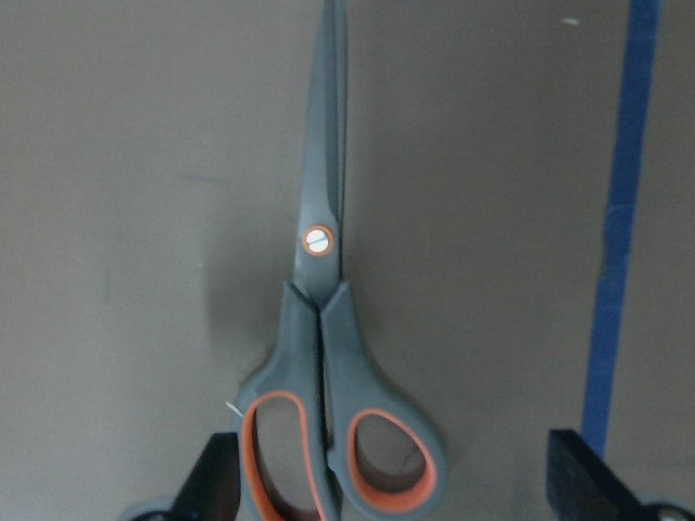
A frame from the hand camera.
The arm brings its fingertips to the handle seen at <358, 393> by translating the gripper 0.9cm to the left, 0.7cm up and 2.5cm forward.
